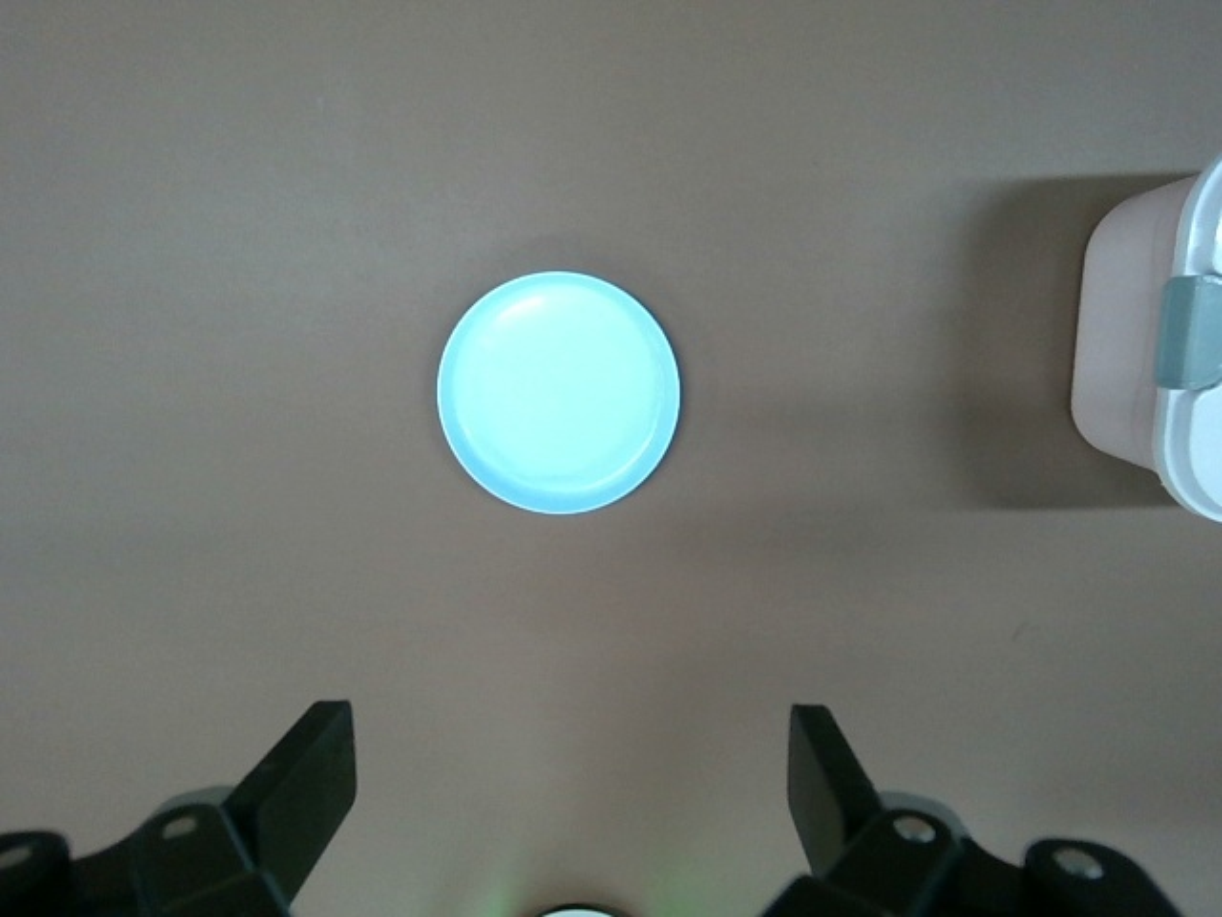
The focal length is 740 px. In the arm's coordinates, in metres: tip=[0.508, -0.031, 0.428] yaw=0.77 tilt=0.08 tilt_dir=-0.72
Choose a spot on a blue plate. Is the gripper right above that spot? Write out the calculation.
Blue plate: pixel (558, 381)
Spot straight below the gripper: (601, 456)
Offset right in the picture ≈ -0.032 m
Offset up in the picture ≈ 0.060 m
Picture right, in the arm's axes = (cos(yaw), sin(yaw)) = (cos(0.77), sin(0.77)) = (0.718, 0.696)
Picture up, in the arm's axes = (-sin(yaw), cos(yaw)) = (-0.696, 0.718)
Move = offset right × picture right + offset up × picture up = -0.032 × (0.718, 0.696) + 0.060 × (-0.696, 0.718) = (-0.065, 0.021) m
Goal = tip + move = (0.508, -0.031) + (-0.065, 0.021) = (0.443, -0.010) m
Distance to move = √((-0.065)² + 0.021²) = 0.068 m
Lined up (within 0.02 m)? 0.068 ≥ 0.02, so no
